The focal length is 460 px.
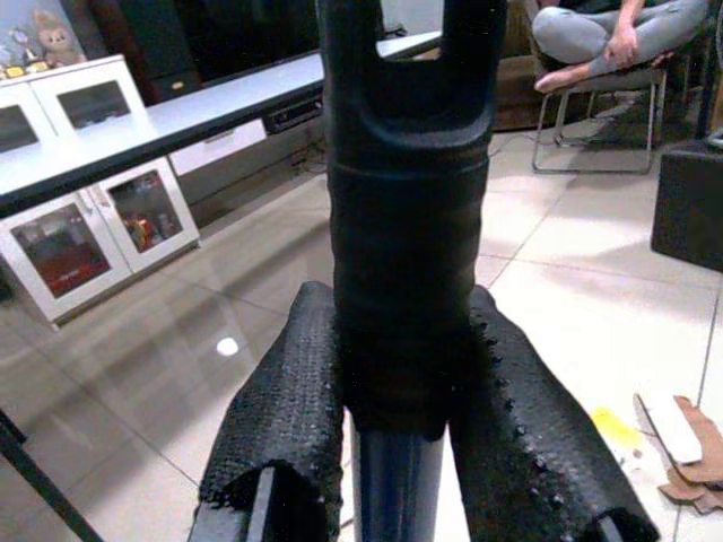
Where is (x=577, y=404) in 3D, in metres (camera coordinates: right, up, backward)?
(0.030, -0.019, -0.063)

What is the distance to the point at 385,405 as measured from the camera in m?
0.080

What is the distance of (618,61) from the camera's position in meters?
1.627

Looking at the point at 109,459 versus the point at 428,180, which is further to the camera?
the point at 109,459

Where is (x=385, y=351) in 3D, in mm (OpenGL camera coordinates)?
(4, -14, -72)

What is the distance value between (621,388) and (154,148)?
1.013 meters

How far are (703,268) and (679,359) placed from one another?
1.266 feet

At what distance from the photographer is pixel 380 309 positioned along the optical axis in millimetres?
68

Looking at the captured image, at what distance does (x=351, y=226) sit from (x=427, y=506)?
0.245 ft

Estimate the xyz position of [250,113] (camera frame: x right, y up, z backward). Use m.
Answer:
(-0.222, 0.303, -0.908)

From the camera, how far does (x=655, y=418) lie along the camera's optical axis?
83.4 cm

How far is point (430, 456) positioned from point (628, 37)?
76.01 inches

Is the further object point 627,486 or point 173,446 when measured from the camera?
point 173,446

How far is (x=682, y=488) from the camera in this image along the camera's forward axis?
74.1cm

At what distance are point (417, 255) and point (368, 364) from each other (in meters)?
0.021

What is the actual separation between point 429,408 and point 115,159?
796 mm

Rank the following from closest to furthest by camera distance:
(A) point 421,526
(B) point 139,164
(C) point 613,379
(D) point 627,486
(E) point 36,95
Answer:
(D) point 627,486, (A) point 421,526, (B) point 139,164, (C) point 613,379, (E) point 36,95

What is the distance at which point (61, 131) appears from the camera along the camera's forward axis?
160.2cm

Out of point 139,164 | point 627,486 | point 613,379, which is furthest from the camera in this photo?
point 613,379

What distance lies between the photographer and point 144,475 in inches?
39.50

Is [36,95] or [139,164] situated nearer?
[139,164]

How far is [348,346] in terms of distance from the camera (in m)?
0.075

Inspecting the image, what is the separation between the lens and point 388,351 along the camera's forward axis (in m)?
0.072
